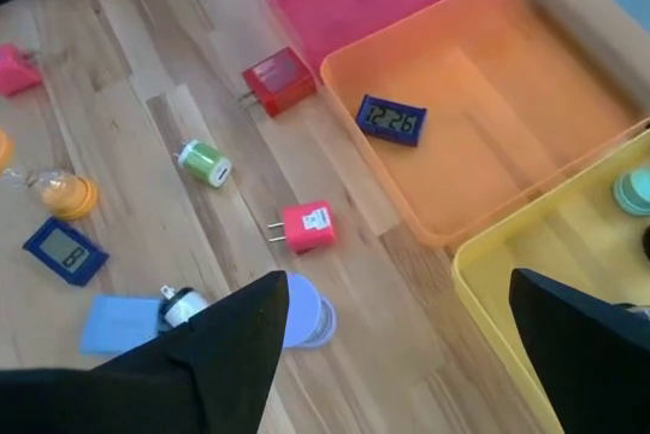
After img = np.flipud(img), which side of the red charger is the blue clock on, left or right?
Left
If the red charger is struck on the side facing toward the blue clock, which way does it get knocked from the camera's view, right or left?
Right
